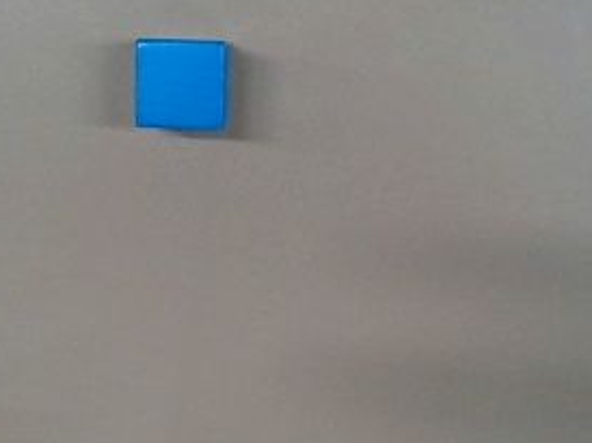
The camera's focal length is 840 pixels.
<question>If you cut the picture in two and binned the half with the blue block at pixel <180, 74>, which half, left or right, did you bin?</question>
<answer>left</answer>
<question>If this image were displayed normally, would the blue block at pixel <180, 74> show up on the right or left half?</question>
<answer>left</answer>
